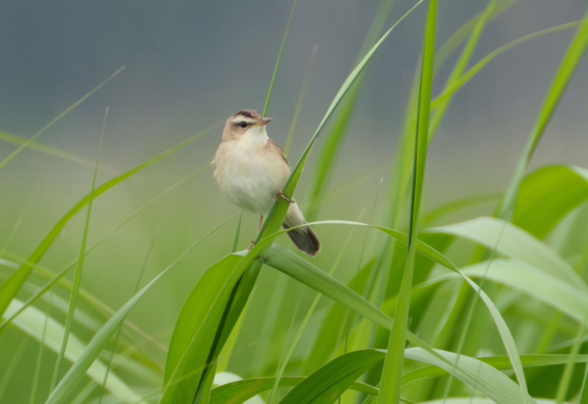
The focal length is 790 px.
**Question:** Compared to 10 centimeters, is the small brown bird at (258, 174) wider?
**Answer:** No.

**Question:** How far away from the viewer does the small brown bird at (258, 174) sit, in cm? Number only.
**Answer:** 52.3

